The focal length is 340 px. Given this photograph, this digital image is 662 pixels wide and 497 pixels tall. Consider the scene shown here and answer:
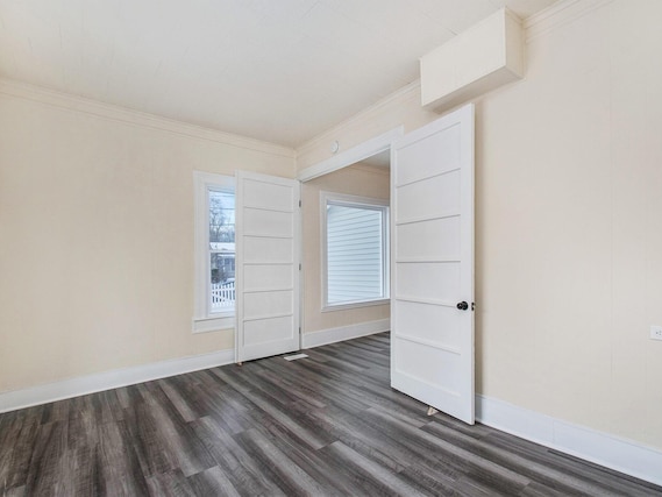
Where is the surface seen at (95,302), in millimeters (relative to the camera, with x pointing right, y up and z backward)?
(-2387, -545, -3411)

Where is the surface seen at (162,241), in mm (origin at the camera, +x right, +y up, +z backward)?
(-1925, 78, -3834)

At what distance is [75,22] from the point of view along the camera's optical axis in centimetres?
233

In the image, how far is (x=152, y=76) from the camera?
2996 millimetres

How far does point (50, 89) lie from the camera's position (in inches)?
125

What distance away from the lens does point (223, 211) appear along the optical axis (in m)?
4.44

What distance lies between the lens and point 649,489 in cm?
183

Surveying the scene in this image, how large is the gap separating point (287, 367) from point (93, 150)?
3156 millimetres

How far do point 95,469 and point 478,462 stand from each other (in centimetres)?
240

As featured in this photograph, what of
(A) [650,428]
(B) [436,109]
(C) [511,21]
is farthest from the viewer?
(B) [436,109]

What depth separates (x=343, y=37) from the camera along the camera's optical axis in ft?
8.29

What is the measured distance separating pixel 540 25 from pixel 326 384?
11.5ft

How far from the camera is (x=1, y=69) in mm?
2863

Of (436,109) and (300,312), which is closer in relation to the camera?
(436,109)

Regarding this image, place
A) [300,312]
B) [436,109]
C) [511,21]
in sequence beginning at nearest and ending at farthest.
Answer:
[511,21]
[436,109]
[300,312]

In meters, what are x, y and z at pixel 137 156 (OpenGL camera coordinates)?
(-2.13, 1.01, -3.71)

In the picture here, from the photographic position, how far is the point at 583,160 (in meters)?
2.14

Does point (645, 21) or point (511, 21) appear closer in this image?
point (645, 21)

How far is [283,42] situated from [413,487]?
3108 mm

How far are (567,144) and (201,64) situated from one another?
2.84m

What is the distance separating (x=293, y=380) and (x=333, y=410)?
2.78ft

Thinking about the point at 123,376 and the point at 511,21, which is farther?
the point at 123,376

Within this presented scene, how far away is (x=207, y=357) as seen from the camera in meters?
4.11
